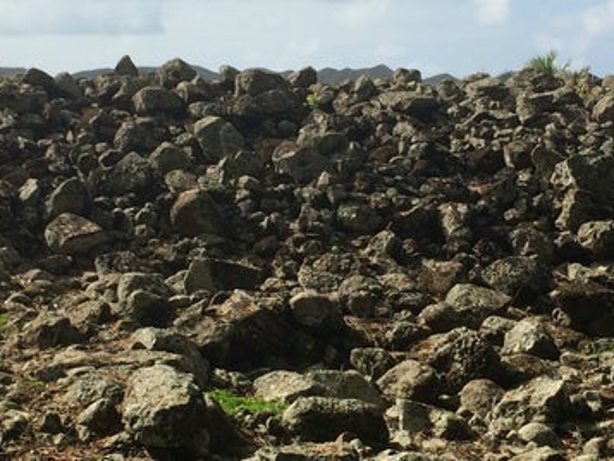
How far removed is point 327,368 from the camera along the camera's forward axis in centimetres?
868

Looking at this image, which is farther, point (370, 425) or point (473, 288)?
point (473, 288)

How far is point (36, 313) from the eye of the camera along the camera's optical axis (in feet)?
32.5

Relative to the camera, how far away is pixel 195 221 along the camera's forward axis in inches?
484

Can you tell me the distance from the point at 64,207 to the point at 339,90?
5.79m

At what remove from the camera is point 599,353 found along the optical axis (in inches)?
362

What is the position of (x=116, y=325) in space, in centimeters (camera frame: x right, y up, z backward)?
(-166, -83, -920)

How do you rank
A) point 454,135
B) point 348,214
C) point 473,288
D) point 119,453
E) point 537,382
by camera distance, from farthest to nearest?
point 454,135 > point 348,214 > point 473,288 > point 537,382 > point 119,453

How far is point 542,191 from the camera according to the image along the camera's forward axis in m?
12.6

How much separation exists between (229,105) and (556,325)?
24.4ft

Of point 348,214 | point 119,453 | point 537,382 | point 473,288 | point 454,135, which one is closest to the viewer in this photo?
point 119,453

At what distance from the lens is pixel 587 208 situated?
12.0 m

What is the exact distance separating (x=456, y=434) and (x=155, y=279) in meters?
4.22

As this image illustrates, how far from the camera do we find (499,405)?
7138 mm

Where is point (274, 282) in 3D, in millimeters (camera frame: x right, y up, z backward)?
(-339, -545, -10947)

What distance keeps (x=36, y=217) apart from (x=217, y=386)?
5.76 meters

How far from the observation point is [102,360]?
25.8ft

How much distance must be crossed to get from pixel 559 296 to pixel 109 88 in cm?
928

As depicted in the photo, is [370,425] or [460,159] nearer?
[370,425]

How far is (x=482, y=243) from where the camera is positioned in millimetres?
11532

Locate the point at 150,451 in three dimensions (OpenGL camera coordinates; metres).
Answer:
(-0.89, -1.26, -6.03)

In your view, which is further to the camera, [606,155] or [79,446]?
[606,155]

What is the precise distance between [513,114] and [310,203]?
4097 mm
